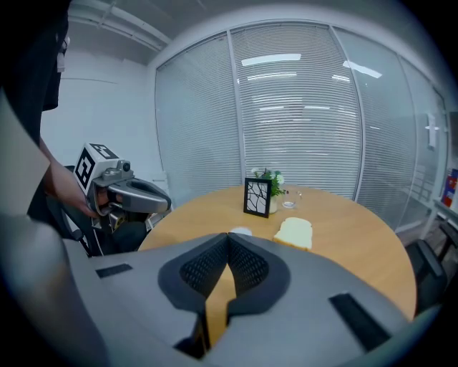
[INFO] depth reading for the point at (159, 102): 105.0 centimetres
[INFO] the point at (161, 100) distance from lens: 103.5 centimetres
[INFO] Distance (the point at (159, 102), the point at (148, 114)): 20.8 centimetres
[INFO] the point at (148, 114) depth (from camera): 107.2 centimetres
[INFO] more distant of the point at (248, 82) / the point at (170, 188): the point at (170, 188)
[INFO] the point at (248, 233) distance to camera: 24.9 centimetres
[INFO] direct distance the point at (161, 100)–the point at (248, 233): 165.6 centimetres
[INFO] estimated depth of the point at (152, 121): 111.9 centimetres
